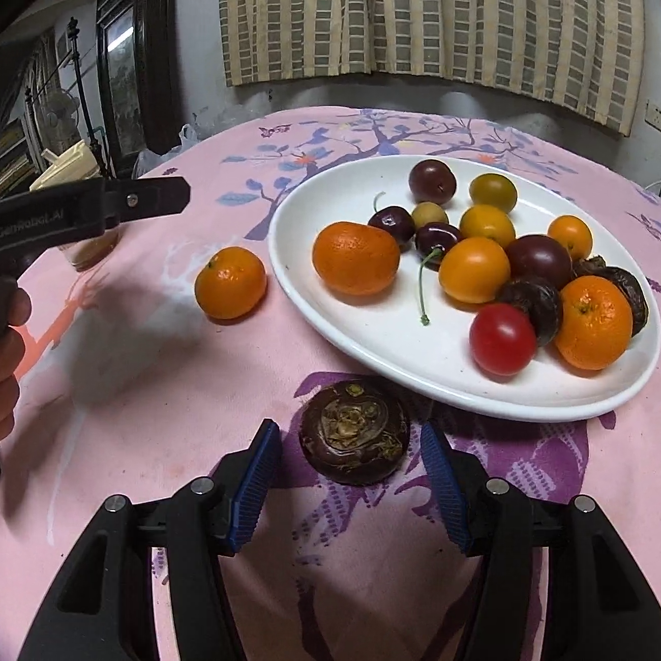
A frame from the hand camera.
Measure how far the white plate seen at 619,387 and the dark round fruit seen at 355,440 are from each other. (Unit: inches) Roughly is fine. 5
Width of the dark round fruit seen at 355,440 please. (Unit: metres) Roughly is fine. 0.04
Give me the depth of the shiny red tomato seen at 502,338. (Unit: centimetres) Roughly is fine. 12
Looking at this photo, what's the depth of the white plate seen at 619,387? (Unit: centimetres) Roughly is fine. 10
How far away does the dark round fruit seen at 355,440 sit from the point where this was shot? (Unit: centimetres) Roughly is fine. 10
